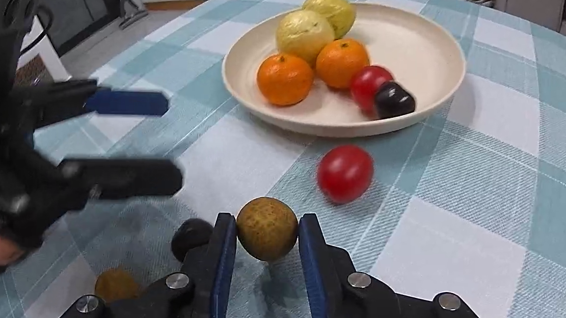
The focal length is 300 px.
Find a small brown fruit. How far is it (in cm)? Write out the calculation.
Pixel: (266, 222)
Endpoints: (267, 197), (267, 261)
Apparent size = 261 − 197 = 64 px
Actual size ≈ 2.7 cm
Depth = focal length × actual size ÷ apparent size = 300 × 2.7 ÷ 64 = 12.7 cm
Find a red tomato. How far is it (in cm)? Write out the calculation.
Pixel: (345, 169)
Endpoints: (324, 193), (366, 152)
Apparent size = √((366 − 324)² + (193 − 152)²) = 59 px
Actual size ≈ 3.0 cm
Depth = focal length × actual size ÷ apparent size = 300 × 3.0 ÷ 59 = 15.3 cm
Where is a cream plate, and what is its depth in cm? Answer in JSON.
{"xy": [424, 58], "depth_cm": 22.5}
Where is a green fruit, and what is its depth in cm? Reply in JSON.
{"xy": [335, 7], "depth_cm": 24.4}
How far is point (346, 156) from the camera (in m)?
0.148
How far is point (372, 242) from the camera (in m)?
0.141
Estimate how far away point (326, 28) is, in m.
0.218
